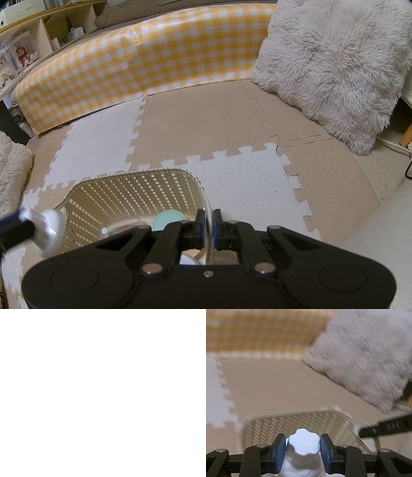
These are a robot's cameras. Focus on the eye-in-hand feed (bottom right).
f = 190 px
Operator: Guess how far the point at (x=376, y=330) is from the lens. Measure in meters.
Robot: 0.540 meters
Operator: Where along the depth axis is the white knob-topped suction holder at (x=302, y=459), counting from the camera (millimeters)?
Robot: 131 millimeters
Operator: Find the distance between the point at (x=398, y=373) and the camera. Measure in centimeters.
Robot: 53.7 centimeters
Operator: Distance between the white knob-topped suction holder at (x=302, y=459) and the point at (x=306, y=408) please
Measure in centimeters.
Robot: 33.6 centimeters
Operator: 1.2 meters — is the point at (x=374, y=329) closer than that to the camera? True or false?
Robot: true
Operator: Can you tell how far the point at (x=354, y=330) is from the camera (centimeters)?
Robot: 56.8 centimeters
